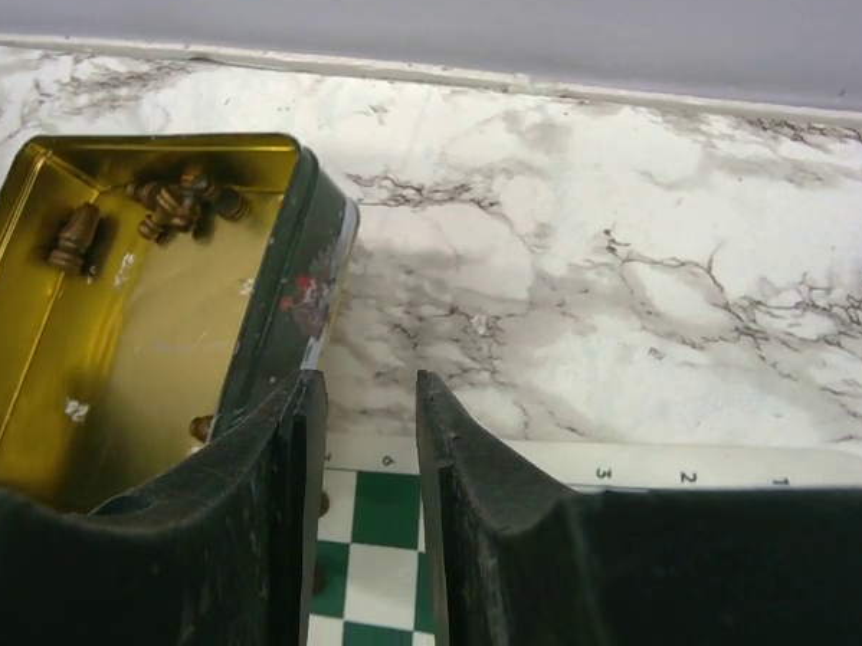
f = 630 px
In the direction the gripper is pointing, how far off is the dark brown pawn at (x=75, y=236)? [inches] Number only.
6.0
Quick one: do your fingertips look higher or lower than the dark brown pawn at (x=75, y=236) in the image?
lower
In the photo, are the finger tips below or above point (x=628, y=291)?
below
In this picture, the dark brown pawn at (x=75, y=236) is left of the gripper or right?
left
